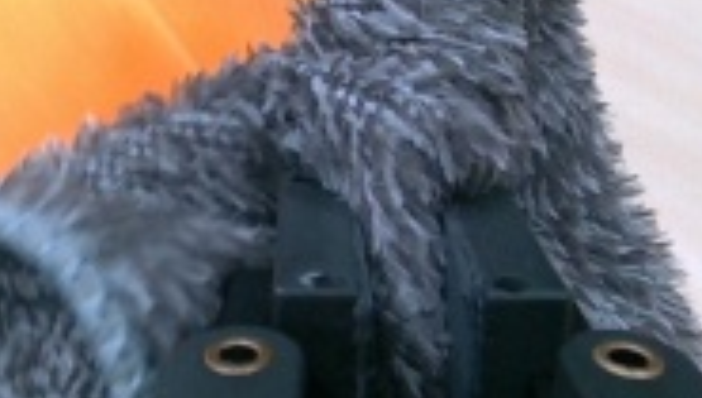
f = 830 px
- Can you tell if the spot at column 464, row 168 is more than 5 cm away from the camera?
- Yes.
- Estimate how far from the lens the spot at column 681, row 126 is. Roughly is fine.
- Around 27 cm.
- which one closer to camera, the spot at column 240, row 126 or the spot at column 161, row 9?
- The spot at column 240, row 126.
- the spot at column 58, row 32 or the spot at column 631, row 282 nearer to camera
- The spot at column 631, row 282.
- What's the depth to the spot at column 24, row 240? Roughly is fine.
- Around 8 cm.
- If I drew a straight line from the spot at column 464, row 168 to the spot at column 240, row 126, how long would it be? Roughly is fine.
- Around 3 cm.
